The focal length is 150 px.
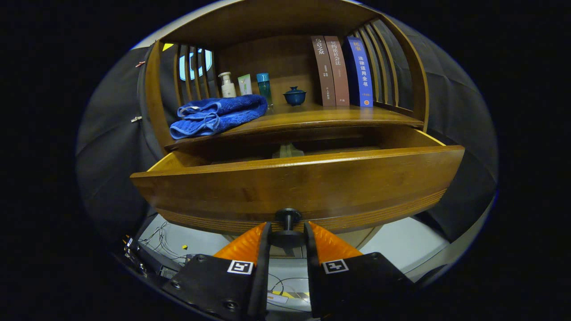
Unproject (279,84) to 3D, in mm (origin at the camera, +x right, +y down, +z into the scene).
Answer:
(-34, -343, 455)

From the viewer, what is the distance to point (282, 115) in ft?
0.926

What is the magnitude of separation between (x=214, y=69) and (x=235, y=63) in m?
0.085

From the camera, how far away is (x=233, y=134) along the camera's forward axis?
216mm

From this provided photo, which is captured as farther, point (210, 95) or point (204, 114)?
point (210, 95)

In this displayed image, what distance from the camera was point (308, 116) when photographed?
0.817 feet

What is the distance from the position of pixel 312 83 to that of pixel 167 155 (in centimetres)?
51.2

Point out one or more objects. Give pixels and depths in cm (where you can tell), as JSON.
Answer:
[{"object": "folded blue towel", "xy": [217, 115]}, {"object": "blue lidded cup", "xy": [294, 96], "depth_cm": 37.2}, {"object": "pump bottle", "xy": [227, 84], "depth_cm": 36.8}, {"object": "wooden drawer", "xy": [294, 187]}, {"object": "teal bottle", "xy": [263, 86], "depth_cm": 38.1}, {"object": "wooden countertop", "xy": [321, 117], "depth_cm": 22.9}]

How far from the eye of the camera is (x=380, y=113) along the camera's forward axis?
0.795 feet

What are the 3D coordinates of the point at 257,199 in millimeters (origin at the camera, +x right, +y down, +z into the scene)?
(-30, 36, 133)

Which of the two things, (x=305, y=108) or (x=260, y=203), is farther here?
(x=305, y=108)

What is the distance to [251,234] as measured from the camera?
10.9 centimetres

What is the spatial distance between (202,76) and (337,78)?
0.424 meters

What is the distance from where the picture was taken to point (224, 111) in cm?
22.3

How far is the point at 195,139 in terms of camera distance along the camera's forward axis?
0.216 metres

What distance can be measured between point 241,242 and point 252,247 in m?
0.012

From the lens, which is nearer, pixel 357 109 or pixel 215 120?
pixel 215 120

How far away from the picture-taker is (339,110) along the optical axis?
0.910 ft
